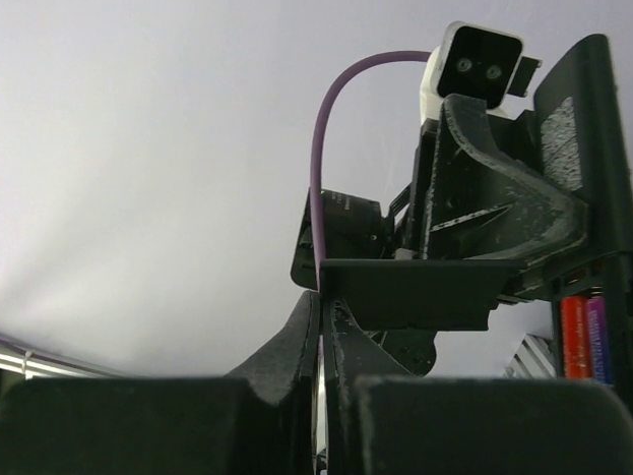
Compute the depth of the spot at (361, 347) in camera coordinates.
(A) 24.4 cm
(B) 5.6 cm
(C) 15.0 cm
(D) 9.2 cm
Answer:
(D) 9.2 cm
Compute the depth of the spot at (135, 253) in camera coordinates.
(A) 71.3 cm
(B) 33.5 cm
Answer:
(A) 71.3 cm
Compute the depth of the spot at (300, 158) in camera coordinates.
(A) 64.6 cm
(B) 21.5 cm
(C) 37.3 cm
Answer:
(A) 64.6 cm
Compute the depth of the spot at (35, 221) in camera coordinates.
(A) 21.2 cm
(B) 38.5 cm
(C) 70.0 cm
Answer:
(C) 70.0 cm
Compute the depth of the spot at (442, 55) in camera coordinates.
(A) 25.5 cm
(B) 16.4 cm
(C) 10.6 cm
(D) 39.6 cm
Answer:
(A) 25.5 cm
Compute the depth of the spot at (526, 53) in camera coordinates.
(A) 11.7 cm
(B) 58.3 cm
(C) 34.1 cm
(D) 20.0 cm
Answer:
(B) 58.3 cm
